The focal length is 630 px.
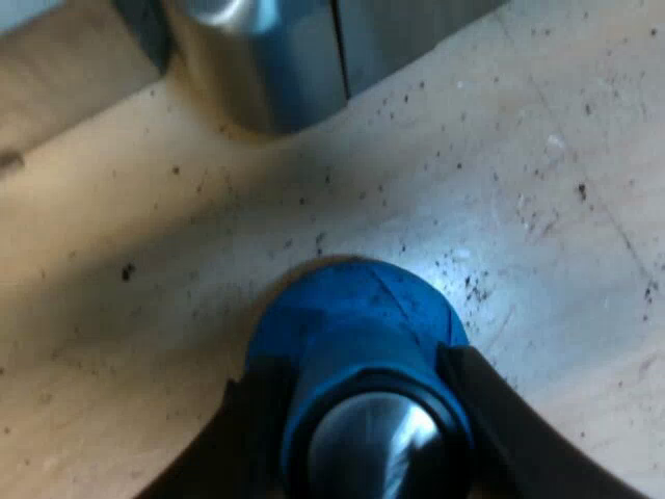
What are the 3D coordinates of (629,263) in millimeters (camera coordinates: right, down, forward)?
(72, 0, 158)

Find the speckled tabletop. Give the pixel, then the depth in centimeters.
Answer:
(521, 156), 15.4 centimeters

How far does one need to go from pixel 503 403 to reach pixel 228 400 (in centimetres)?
4.2

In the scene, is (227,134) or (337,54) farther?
(227,134)

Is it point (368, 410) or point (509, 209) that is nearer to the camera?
point (368, 410)

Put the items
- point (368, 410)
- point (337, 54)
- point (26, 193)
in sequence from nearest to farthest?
point (368, 410) < point (337, 54) < point (26, 193)

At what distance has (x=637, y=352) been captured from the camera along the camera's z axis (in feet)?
0.520

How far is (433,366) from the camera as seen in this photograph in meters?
0.115

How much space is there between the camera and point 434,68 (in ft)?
0.498

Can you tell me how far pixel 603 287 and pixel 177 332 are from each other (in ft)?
0.341

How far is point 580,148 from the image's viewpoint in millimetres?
156

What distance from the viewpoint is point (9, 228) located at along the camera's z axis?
14.3cm

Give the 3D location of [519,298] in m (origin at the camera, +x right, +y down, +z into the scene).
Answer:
(0.044, 0.008, 0.155)

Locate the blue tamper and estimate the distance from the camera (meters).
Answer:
(352, 321), 0.120 meters

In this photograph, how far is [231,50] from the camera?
10.9 cm

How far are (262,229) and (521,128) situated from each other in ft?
0.221

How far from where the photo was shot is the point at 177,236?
14.6 cm

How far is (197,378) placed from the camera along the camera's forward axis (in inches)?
5.81

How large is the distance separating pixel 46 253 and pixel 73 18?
0.058 meters
